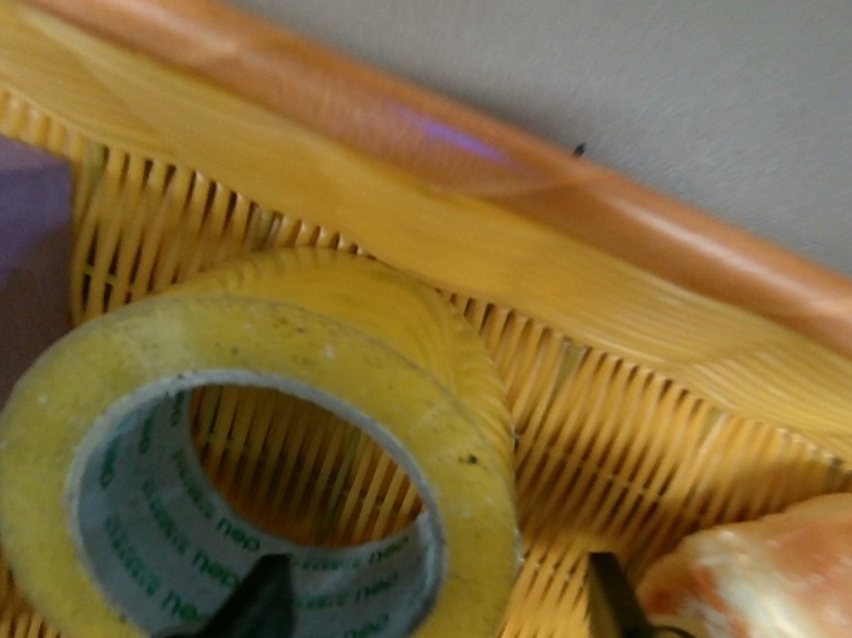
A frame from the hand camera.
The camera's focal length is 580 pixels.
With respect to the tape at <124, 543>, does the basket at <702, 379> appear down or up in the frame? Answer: up
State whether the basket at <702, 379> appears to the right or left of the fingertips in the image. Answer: right
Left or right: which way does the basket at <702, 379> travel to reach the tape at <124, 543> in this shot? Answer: left
